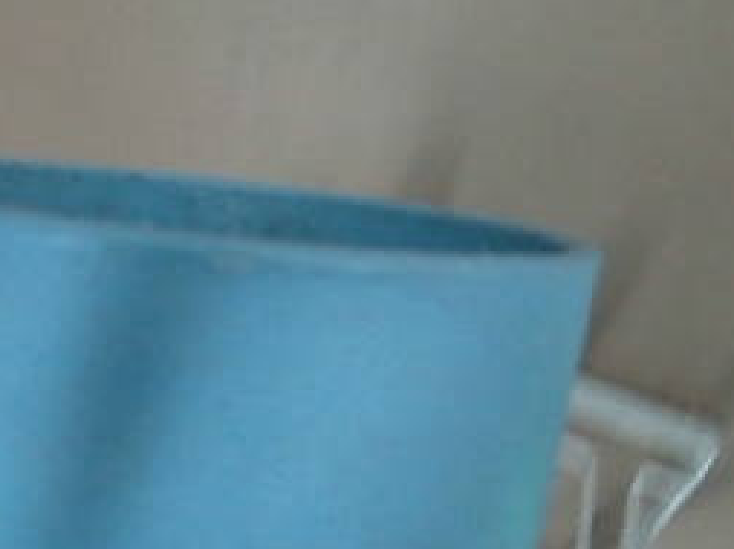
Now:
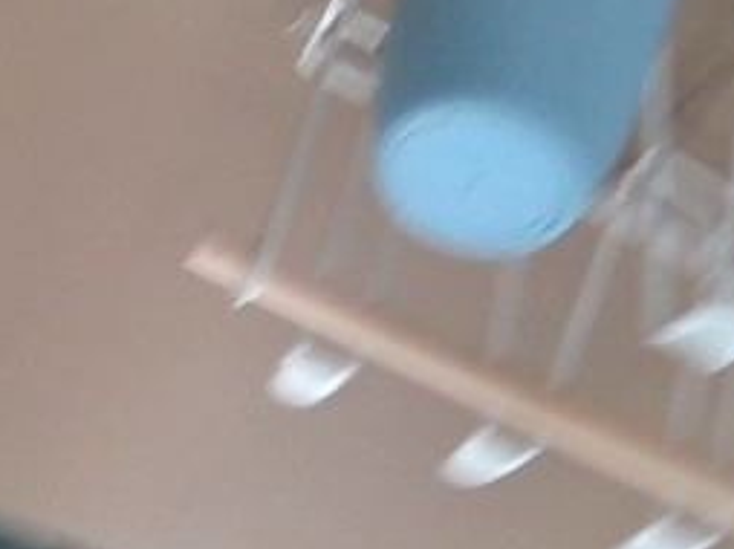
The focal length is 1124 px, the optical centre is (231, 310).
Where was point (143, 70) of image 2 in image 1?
hidden
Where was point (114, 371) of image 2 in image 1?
out of view
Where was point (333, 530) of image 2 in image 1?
out of view
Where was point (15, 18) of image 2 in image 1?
out of view
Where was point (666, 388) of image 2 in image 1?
out of view
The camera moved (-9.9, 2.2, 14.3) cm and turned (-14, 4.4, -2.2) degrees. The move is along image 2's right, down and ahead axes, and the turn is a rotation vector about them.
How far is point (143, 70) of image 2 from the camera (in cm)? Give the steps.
Match in image 1: hidden, so can't triangulate
Estimated depth ≈ 49.8 cm
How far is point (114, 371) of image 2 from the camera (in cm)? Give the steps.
Match in image 1: out of view, so can't triangulate
Estimated depth ≈ 70.7 cm
